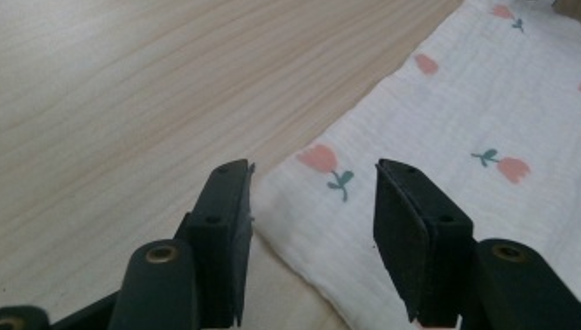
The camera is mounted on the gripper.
<question>Now find how far point (356, 290) is from point (560, 109). [centimeters] A rough figure will do. Answer in JSON.</question>
<answer>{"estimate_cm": 18}</answer>
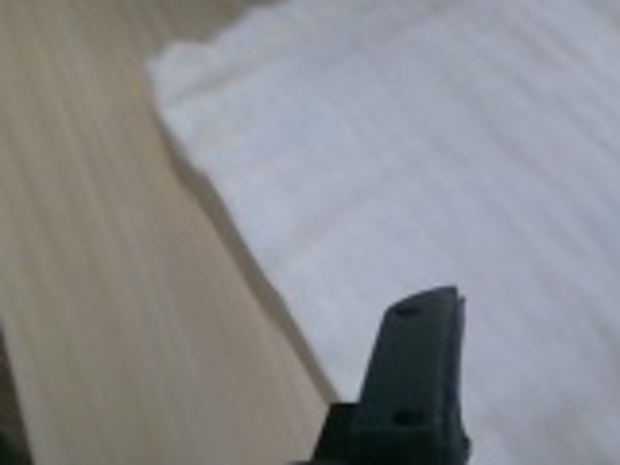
<question>Now find how far point (280, 358) is from point (52, 122). [centimeters] A rough figure will do. Answer in JSON.</question>
<answer>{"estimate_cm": 11}</answer>
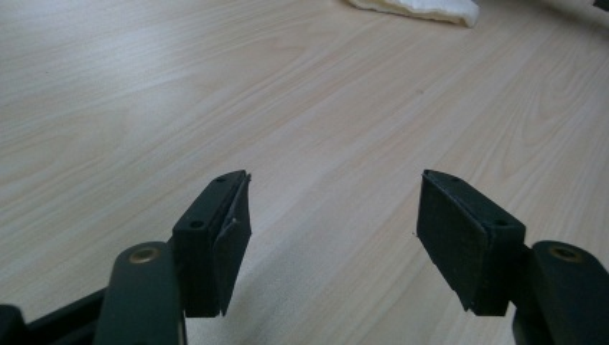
<question>Now find how far point (211, 196) is from point (194, 52). [centimeters] A rough figure will do. Answer in JSON.</question>
<answer>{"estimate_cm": 17}</answer>
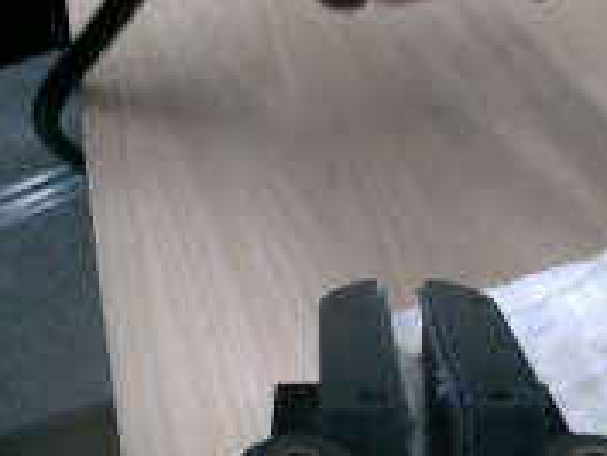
<question>Now find how far point (519, 166) is from point (234, 276). [centimeters] A rough figure will do. Answer in JSON.</question>
<answer>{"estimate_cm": 9}</answer>
